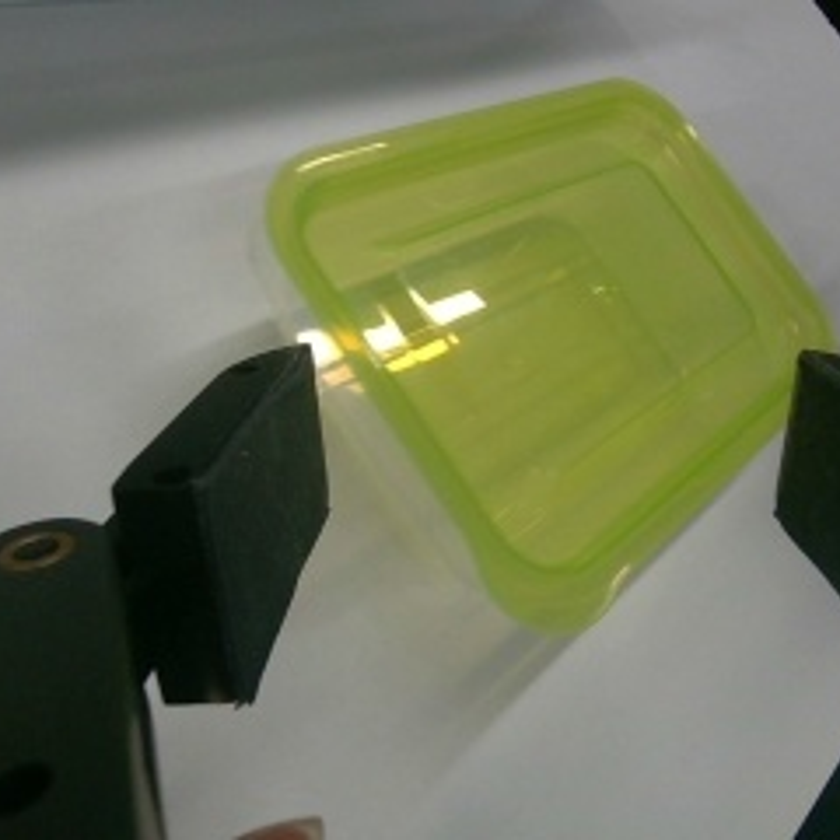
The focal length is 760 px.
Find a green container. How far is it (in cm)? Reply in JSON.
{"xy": [568, 313], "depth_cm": 24.7}
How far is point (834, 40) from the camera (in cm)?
46.6
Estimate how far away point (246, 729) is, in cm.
15.4
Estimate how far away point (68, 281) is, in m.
0.174
